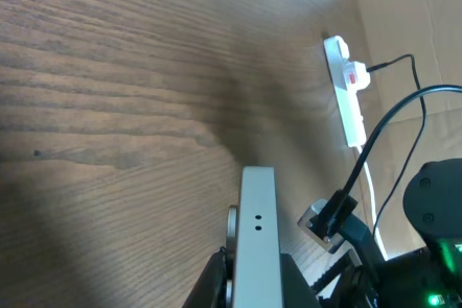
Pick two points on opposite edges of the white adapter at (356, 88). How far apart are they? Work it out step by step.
True size ≈ 6.0 cm
Edges: (336, 93), (367, 86)
Apparent size = √((367 - 336)² + (93 - 86)²) = 32 px
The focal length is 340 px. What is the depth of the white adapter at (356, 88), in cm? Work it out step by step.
Distance = focal length × true size / apparent size = 340 × 6.0 / 32 = 63.8 cm
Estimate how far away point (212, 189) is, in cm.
28.8
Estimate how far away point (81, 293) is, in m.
0.180
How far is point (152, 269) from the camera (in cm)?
22.1
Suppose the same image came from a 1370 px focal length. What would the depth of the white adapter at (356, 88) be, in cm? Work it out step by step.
Distance = focal length × true size / apparent size = 1370 × 6.0 / 32 = 256.9 cm
